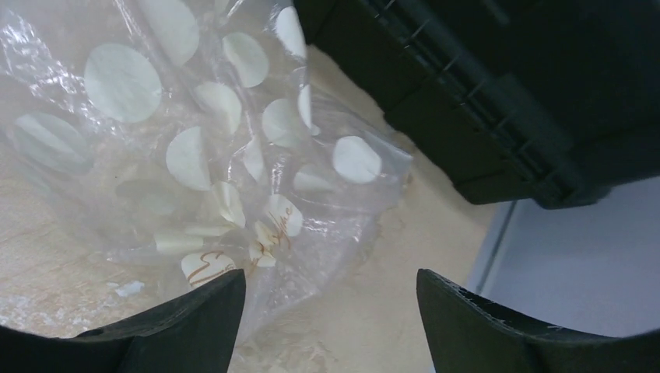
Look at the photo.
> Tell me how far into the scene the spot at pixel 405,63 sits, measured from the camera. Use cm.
24.4 centimetres
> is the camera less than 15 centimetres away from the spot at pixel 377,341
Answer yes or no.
no
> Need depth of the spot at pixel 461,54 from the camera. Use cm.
22.3 centimetres
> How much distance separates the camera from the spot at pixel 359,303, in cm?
29.2 centimetres
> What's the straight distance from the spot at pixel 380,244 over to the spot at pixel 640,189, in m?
0.270 metres
